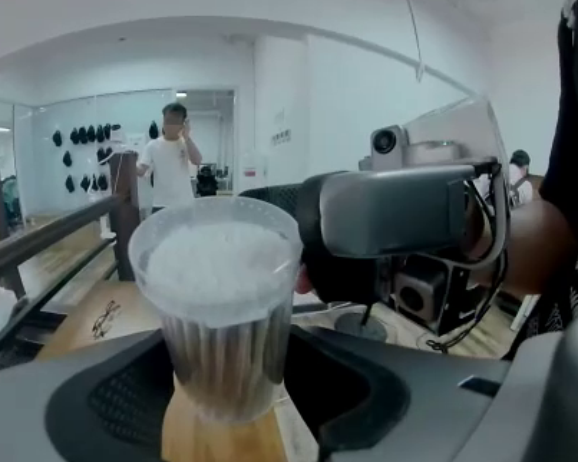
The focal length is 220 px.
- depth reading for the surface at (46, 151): 1.9m
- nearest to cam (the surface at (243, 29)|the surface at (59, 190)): the surface at (243, 29)
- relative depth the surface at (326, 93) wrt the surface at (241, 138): -1.7m
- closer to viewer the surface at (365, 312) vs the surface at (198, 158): the surface at (198, 158)
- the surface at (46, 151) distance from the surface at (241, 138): 3.2m
